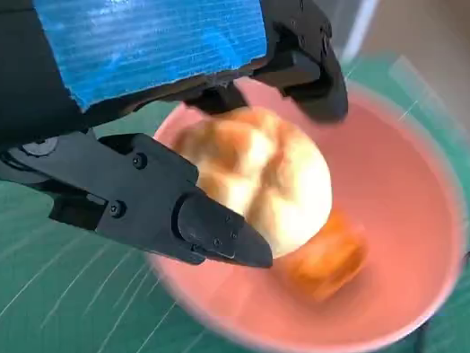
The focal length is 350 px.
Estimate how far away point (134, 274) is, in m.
0.261
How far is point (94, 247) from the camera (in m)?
0.269
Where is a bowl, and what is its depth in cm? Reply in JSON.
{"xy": [411, 203], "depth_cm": 25.1}
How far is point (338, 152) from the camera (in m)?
0.287
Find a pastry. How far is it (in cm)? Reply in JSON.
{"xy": [326, 260], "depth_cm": 22.2}
